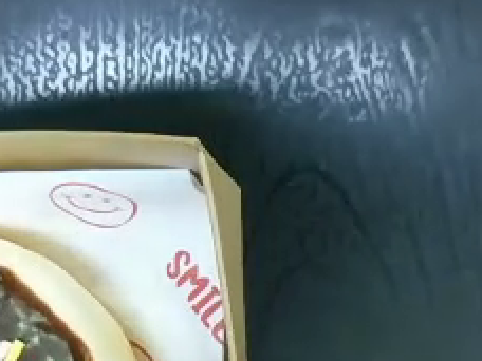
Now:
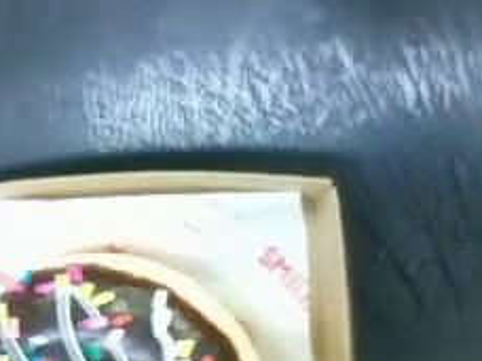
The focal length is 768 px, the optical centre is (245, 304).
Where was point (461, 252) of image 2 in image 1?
[436, 244]
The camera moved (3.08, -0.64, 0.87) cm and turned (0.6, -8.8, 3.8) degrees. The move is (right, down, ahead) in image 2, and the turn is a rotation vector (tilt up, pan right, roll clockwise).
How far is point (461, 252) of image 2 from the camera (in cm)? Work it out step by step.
Same point in image 1: (436, 244)
Lens distortion: too large to triangulate
Depth ≈ 20.8 cm
